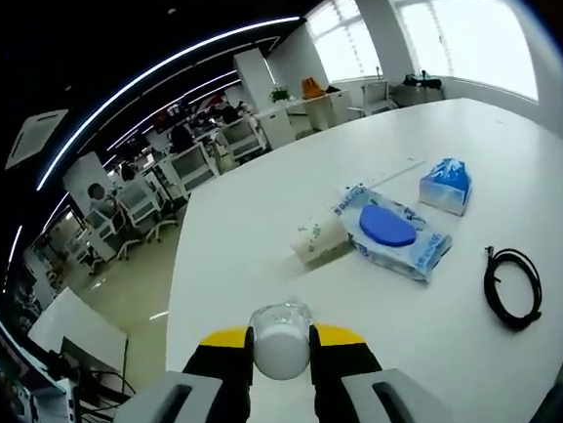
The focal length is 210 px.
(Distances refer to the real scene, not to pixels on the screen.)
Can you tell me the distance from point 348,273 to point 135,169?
162.03 inches

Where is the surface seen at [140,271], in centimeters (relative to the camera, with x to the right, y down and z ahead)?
(-187.0, 73.9, 219.6)

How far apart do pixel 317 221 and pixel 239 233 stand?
0.233 metres

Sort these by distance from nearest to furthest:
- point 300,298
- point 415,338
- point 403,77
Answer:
1. point 415,338
2. point 300,298
3. point 403,77

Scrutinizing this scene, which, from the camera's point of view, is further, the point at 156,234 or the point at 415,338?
the point at 156,234

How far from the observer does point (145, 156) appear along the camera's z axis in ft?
11.214

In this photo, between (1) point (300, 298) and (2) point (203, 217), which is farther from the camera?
(2) point (203, 217)

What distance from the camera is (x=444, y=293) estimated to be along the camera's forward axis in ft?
0.648

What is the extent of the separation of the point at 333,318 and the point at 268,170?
2.001 ft

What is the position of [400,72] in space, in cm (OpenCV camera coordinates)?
(187.3, -230.1, 236.5)

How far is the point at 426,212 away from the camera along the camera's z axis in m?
0.325

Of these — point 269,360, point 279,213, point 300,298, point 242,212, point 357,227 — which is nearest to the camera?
point 269,360

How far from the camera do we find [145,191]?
258.6 cm

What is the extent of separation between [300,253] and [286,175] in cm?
39.4

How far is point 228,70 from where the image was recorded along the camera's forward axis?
15.118ft

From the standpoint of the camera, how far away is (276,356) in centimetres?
8.1

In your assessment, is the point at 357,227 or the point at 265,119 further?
the point at 265,119

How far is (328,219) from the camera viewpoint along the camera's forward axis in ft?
1.031

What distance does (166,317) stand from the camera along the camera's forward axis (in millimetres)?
1431

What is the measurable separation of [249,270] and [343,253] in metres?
0.177

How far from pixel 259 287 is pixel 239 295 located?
38mm

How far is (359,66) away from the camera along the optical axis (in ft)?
10.257

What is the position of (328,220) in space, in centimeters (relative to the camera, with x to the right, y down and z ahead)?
(7.2, 1.3, 31.4)
